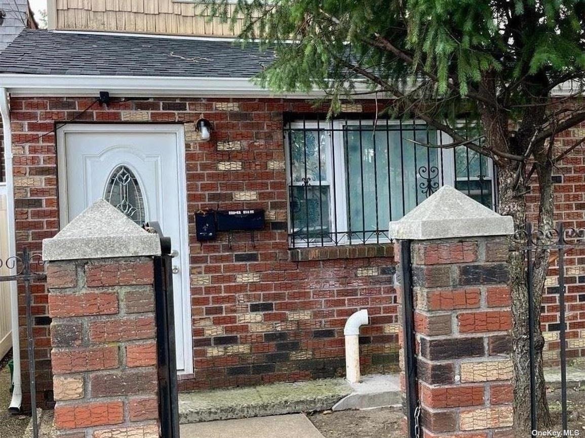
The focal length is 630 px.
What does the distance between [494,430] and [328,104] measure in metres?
3.79

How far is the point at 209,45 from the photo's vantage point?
689 centimetres

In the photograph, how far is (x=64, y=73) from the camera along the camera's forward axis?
16.9ft

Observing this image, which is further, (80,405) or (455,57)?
(455,57)

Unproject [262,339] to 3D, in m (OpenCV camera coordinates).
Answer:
(-0.27, 1.08, 5.68)

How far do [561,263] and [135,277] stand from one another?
204 cm

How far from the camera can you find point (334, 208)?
235 inches

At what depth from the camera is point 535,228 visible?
18.1 feet

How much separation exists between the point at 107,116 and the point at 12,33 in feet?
14.3

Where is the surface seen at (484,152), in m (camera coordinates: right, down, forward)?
(1.28, -0.44, 4.21)

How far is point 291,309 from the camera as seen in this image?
18.8ft

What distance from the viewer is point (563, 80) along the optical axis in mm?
4184

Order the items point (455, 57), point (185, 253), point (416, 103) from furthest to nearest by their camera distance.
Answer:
point (185, 253) → point (416, 103) → point (455, 57)

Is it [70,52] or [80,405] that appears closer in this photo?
[80,405]

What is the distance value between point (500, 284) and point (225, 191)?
11.1 ft

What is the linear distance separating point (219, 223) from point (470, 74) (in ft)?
8.66

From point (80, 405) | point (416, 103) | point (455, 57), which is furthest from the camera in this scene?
point (416, 103)

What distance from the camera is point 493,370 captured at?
263 cm

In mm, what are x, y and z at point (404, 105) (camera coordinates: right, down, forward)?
(846, -856, 4746)

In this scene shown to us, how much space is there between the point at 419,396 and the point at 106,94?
12.6ft

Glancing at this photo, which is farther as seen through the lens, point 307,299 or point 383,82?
point 307,299

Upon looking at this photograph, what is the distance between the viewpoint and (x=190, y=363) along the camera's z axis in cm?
561

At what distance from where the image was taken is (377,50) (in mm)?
4559
